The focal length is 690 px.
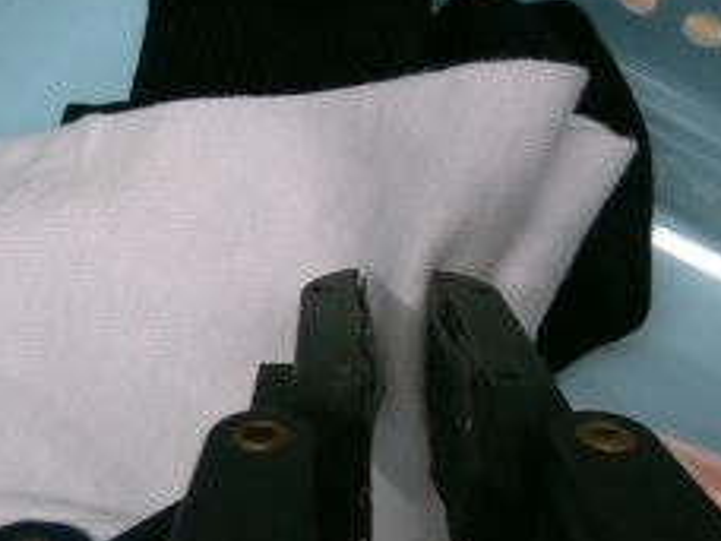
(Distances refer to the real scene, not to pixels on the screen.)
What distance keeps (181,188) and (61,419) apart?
50mm

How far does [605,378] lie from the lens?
5.80 inches

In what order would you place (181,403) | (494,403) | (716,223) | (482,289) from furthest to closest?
(716,223), (181,403), (482,289), (494,403)

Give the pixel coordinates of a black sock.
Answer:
(298, 1)

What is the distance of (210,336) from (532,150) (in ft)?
0.197

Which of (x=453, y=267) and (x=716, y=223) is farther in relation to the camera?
(x=716, y=223)

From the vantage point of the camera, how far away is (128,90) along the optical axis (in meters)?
0.181

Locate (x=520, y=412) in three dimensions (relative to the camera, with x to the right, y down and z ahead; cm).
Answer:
(1.7, 1.6, 7.5)

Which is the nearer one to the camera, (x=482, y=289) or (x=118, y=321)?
(x=482, y=289)

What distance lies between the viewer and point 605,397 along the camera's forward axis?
14.7cm

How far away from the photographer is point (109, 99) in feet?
0.595

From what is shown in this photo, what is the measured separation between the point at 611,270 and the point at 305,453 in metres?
0.087

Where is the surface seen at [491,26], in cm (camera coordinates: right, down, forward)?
(2.7, -5.0, 14.3)

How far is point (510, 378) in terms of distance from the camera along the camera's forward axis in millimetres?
78

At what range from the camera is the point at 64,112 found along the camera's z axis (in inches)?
6.97

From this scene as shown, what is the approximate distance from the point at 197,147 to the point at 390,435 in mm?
65

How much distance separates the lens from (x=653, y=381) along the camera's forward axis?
0.146 metres

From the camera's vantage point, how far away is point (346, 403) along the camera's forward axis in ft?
0.247

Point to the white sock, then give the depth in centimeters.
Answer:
[140,270], 13.4 centimeters
